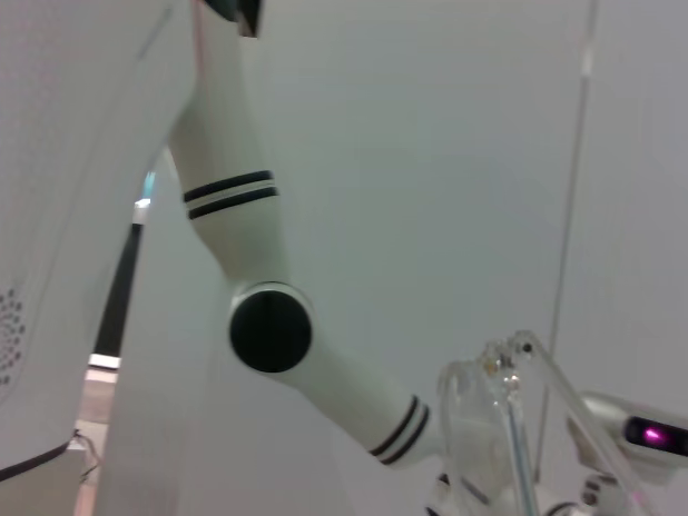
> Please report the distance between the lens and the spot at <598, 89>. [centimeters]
72.9 cm
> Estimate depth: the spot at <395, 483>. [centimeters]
78.1 cm
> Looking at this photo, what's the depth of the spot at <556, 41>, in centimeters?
72.9 cm
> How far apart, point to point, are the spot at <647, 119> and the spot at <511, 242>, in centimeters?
19.5 cm
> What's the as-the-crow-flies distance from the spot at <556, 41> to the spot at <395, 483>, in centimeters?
52.4 cm
